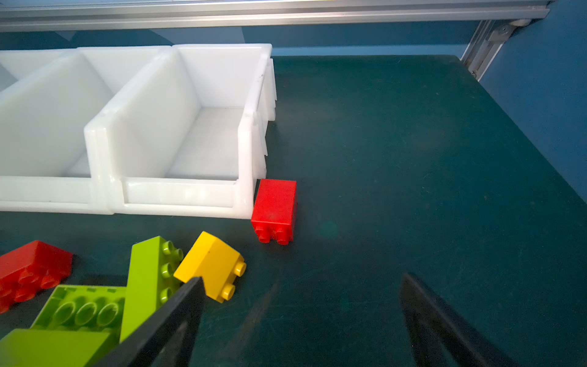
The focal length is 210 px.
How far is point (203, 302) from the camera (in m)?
0.098
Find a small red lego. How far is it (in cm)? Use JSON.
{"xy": [276, 204], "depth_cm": 16.6}
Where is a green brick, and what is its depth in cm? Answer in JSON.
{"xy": [156, 259], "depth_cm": 14.7}
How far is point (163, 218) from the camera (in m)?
0.200
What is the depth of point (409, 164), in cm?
23.3
